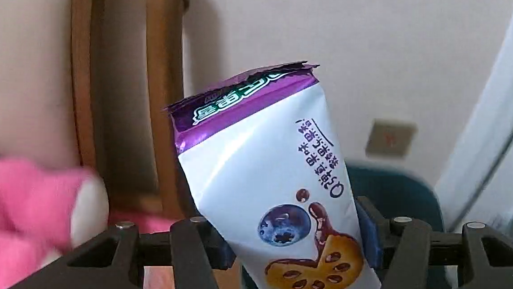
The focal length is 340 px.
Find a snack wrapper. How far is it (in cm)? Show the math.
Position in the image: (272, 183)
Edge pixels: (203, 215), (347, 174)
Apparent size = √((347 − 203)² + (215 − 174)²) = 150 px
True size ≈ 4.8 cm
Distance from the camera = focal length × true size ÷ apparent size = 340 × 4.8 ÷ 150 = 10.9 cm
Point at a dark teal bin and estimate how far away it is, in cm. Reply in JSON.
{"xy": [398, 188], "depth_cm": 43.6}
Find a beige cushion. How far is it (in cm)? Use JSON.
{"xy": [17, 57], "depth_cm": 35.8}
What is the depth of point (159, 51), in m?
0.42
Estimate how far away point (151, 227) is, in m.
0.56
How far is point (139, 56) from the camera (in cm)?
43.0
